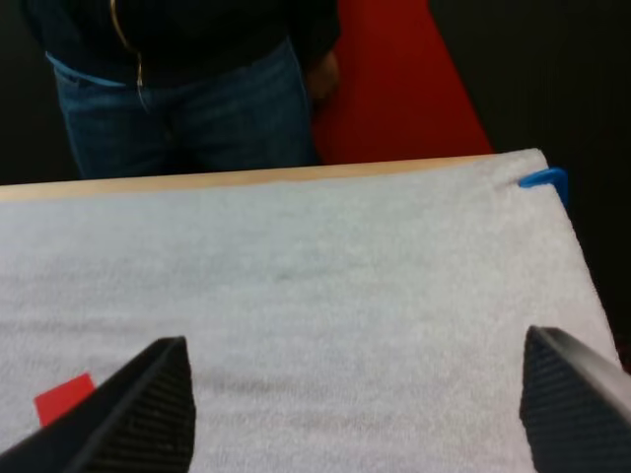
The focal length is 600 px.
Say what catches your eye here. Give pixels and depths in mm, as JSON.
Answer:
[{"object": "person", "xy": [187, 88], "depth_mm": 812}]

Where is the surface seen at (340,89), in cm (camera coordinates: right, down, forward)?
(2.9, -24.9, 95.7)

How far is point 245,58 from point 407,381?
1.660ft

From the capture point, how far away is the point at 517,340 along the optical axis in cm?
50.5

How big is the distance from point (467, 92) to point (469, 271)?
489 mm

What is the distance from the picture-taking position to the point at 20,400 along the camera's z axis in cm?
52.0

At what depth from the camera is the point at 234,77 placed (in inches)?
31.78

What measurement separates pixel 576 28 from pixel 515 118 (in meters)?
0.16

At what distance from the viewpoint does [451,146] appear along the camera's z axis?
1010mm

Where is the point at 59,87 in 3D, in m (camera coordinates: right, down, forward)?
(-0.368, -0.222, 0.847)

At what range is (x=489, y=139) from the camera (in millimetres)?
1014

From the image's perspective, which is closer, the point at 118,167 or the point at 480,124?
the point at 118,167

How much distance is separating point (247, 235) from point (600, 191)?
2.345ft

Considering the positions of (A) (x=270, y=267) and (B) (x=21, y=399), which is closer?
(B) (x=21, y=399)

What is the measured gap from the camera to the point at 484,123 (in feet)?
3.30

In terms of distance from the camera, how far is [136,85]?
812 millimetres

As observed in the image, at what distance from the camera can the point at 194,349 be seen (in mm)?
543

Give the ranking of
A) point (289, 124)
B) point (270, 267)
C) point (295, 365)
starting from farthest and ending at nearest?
point (289, 124) → point (270, 267) → point (295, 365)
